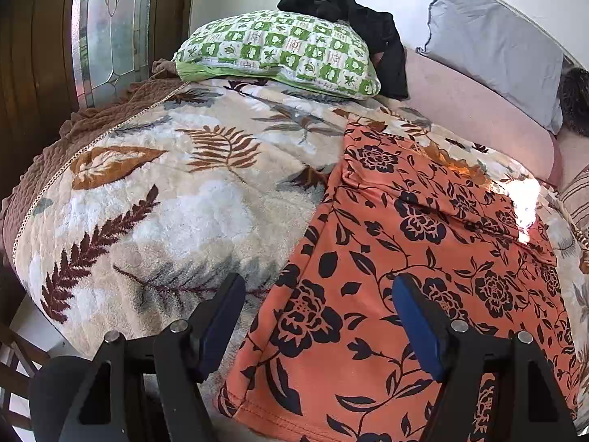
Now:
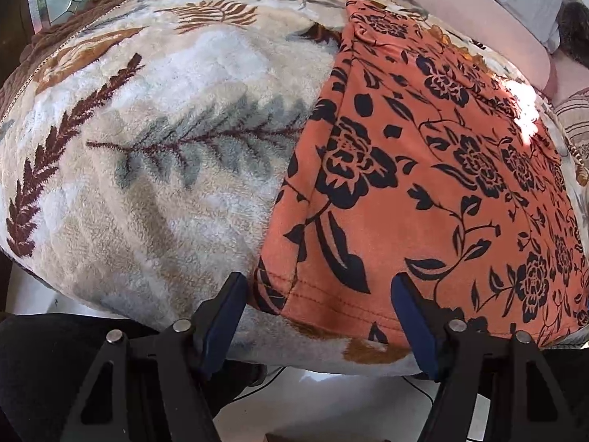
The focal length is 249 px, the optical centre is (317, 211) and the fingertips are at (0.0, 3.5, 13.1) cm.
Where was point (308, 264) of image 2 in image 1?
[255, 392]
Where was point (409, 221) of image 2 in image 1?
[344, 368]
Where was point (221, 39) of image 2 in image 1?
[219, 191]
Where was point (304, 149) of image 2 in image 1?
[264, 311]
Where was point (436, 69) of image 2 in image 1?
[415, 207]
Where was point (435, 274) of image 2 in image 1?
[363, 408]
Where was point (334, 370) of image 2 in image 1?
out of view
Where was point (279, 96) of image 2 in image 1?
[257, 258]
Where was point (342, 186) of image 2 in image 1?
[290, 341]
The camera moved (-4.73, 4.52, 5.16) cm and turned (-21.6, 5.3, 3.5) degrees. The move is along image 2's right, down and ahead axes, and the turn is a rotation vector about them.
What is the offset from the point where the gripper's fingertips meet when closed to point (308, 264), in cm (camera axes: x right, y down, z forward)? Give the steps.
Same point in image 1: (255, 392)
Lens distortion: too large to triangulate
Depth by eye: about 12.0 cm
Right of the camera = (x - centre x) * depth / focal length = (308 - 317) * 12.0 / 249 = -0.4 cm
Down from the camera = (y - centre y) * depth / focal length = (264 - 211) * 12.0 / 249 = 2.6 cm
Offset = (right, down, depth) - fingertips = (-0.4, 2.6, 12.0) - (0.0, 3.5, 13.1) = (-0.4, -0.9, -1.1) cm
Between the fingers? maybe
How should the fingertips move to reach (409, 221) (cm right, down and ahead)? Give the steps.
Same point in image 1: (344, 368)
Lens distortion: noticeable, but triangulation still works here
Without the rotation = (344, 368) rotated by (21.6, -5.3, -3.5) degrees = (324, 256)
Shift in x = 324 - 409 = -85 px
Pixels from centre = 324 - 317 = 7 px
Depth = (focal length * move right - pixels from centre * move ahead) / shift = (249 * (-4.73) - 7 * 5.16) / (-85) = (-1177.77 - 36.12) / (-85) = -1213.89 / (-85) = 14.3 cm
Right of the camera: about 5.6 cm
Down from the camera: about 0.6 cm
Offset = (right, down, depth) - fingertips = (5.6, 0.6, 14.3) - (0.0, 3.5, 13.1) = (5.6, -2.9, 1.2) cm
Between the fingers? no
